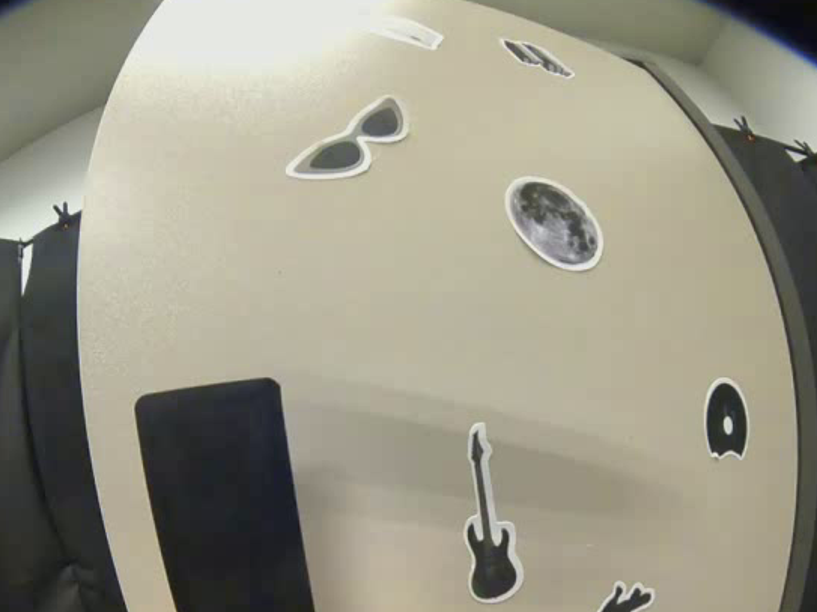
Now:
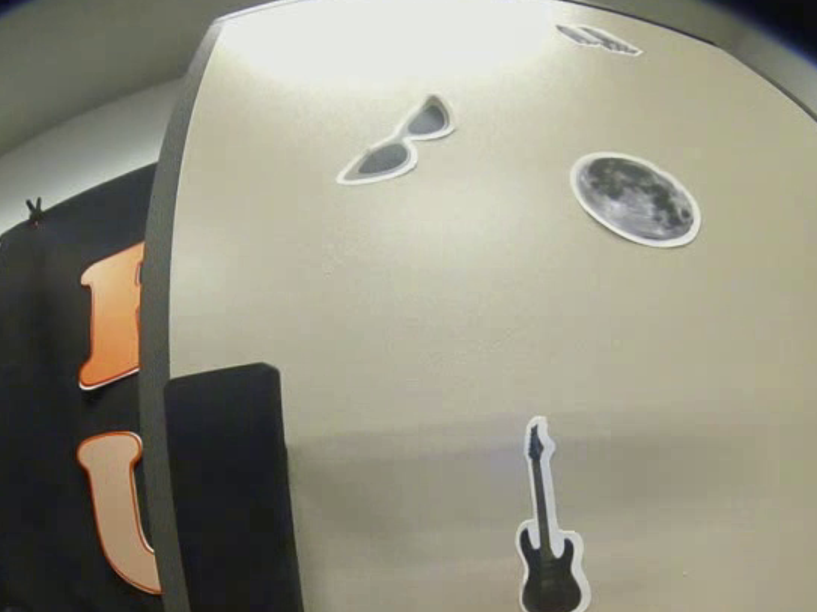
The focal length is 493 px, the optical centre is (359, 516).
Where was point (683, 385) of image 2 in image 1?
[616, 378]
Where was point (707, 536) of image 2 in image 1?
[639, 501]
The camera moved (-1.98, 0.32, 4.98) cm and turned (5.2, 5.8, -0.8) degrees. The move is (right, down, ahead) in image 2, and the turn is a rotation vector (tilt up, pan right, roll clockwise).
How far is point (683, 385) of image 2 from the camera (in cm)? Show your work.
Match in image 1: (616, 378)
Lens distortion: too large to triangulate
Depth by eye ≈ 12.2 cm
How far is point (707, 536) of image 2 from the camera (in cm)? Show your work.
Match in image 1: (639, 501)
Lens distortion: too large to triangulate
Depth by eye ≈ 12.6 cm
